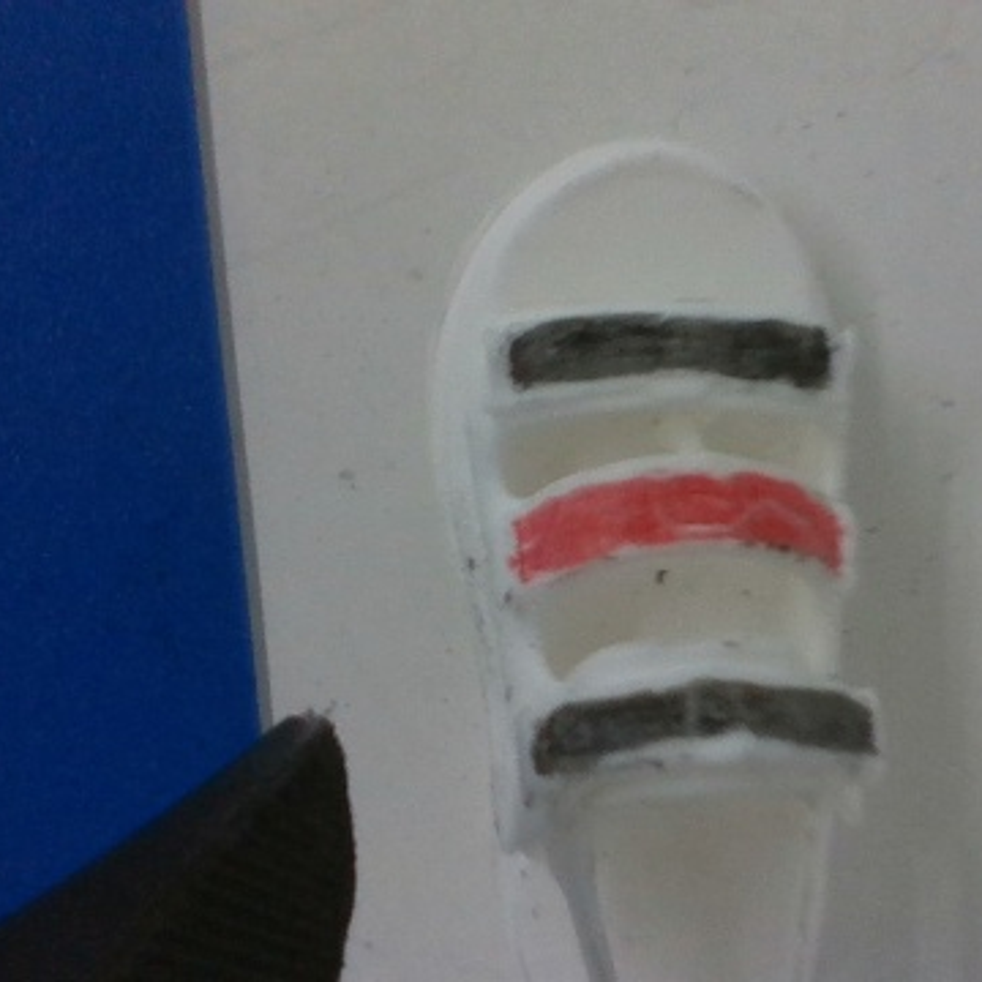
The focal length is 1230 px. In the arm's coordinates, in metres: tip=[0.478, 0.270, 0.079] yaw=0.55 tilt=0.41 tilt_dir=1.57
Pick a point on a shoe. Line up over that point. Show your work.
Shoe: at (658, 533)
Where the gripper would land: (666, 774)
Gap right in the picture ≈ 0.001 m
Gap up in the picture ≈ 0.028 m
Picture right, in the arm's axes = (cos(yaw), sin(yaw)) = (cos(0.55), sin(0.55)) = (0.853, 0.523)
Picture up, in the arm's axes = (-sin(yaw), cos(yaw)) = (-0.523, 0.853)
Move = gap right × picture right + gap up × picture up = 0.001 × (0.853, 0.523) + 0.028 × (-0.523, 0.853) = (-0.014, 0.024) m
New position = tip + move = (0.478, 0.270) + (-0.014, 0.024) = (0.464, 0.294) m
Distance to move = √((-0.014)² + 0.024²) = 0.028 m
Lined up to begin with (within 0.02 m)? 0.028 ≥ 0.02, so no
